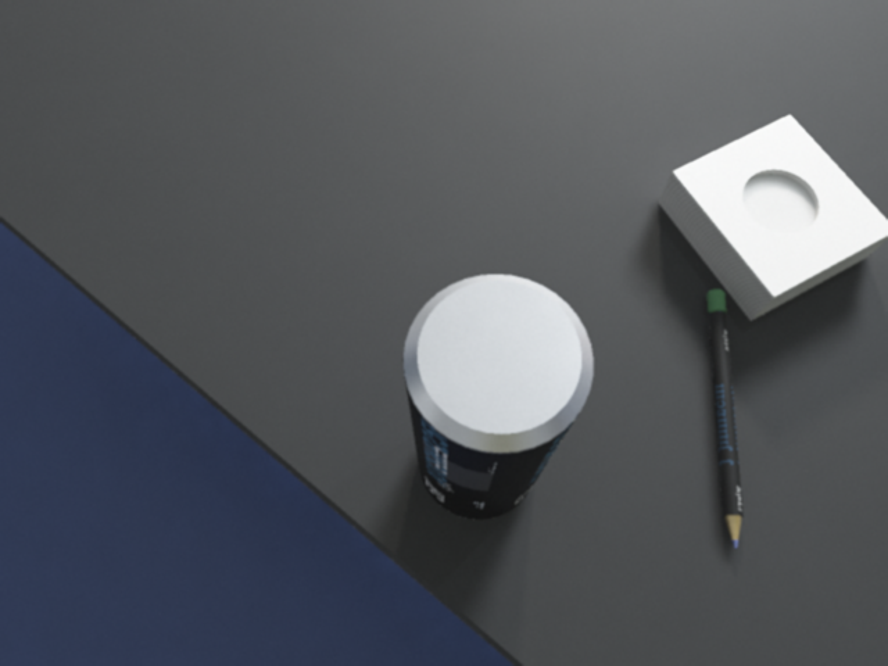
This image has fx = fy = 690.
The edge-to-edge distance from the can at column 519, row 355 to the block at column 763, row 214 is 4.9 in.
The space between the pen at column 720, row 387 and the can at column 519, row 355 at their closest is 3.2 in.
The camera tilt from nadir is 23 deg.
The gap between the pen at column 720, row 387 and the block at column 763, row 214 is 0.2 in.
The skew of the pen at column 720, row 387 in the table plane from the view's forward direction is 5 deg.
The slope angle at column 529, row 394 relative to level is 0 deg.
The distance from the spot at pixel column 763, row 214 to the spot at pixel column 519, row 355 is 8.3 in.
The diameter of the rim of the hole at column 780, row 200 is 1.5 in.
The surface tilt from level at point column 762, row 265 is 0 deg.
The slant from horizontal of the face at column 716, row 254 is 90 deg.
